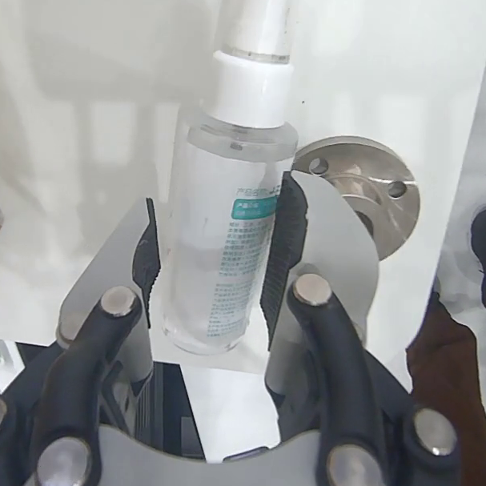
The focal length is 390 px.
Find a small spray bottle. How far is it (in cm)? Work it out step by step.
Location: (237, 147)
Edges: (179, 137), (290, 166)
Size in the image = √((290 - 179)² + (166 - 137)²) = 115 px
True size ≈ 3.5 cm
Distance = focal length · true size / size in the image = 390 · 3.5 / 115 = 11.9 cm
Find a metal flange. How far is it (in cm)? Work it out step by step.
Location: (365, 170)
Edges: (323, 139), (412, 232)
Size in the image = √((412 - 323)² + (232 - 139)²) = 129 px
True size ≈ 4.9 cm
Distance = focal length · true size / size in the image = 390 · 4.9 / 129 = 14.8 cm
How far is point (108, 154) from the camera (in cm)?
16.6
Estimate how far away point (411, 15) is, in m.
0.12
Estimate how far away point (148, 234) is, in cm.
11.2
